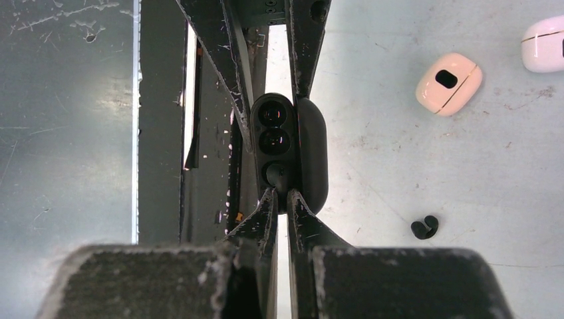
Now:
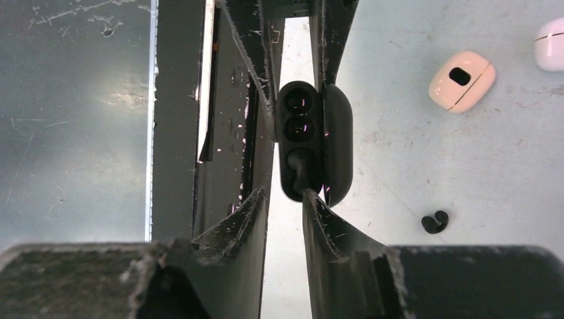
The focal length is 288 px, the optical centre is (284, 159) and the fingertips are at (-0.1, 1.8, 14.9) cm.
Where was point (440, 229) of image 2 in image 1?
[430, 234]
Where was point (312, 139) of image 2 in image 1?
[288, 152]
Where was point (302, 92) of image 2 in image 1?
[276, 104]
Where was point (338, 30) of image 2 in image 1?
[309, 43]
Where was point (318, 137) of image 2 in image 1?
[294, 149]
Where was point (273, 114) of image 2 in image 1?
[248, 127]
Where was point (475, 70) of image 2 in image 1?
[461, 72]
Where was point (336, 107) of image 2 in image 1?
[309, 121]
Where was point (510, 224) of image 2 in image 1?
[500, 228]
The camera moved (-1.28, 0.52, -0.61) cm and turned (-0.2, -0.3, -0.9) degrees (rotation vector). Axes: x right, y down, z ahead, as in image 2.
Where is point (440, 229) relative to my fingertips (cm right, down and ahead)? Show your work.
In image 1: (430, 234)
Lens distortion: small
Without the rotation = (430, 234) rotated by (0.2, 0.3, 0.9) degrees = (431, 235)
Parallax in x = 431 - 440 = -9 px, too small to triangulate
Depth ≈ 29.3 cm
Right of the camera ≈ 16.1 cm
Down from the camera ≈ 7.2 cm
Offset = (right, down, depth) - fingertips = (16.1, 7.2, 29.3) - (-0.1, 1.8, 14.9) = (16.2, 5.4, 14.4) cm
Would closing now pinch that exact spot? no
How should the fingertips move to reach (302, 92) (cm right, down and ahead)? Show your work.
In image 1: (276, 104)
Lens distortion: small
Without the rotation = (276, 104) rotated by (0.2, 0.3, 0.9) degrees = (278, 103)
Parallax in x = 278 - 302 = -24 px
Pixels from centre = 278 - 284 = -6 px
Depth = (focal length · move right - pixels from centre · move ahead) / parallax = (288 · (-1.28) - (-6) · (-0.61)) / (-24) = (-368.64 - 3.66) / (-24) = -372.3 / (-24) = 15.5 cm
Right of the camera = (x - centre x) · depth / focal length = (302 - 284) · 15.5 / 288 = 1.0 cm
Down from the camera = (y - centre y) · depth / focal length = (92 - 159) · 15.5 / 288 = -3.6 cm
Offset = (right, down, depth) - fingertips = (1.0, -3.6, 15.5) - (-0.1, 1.8, 14.9) = (1.1, -5.4, 0.6) cm
Would closing now pinch that exact spot? no
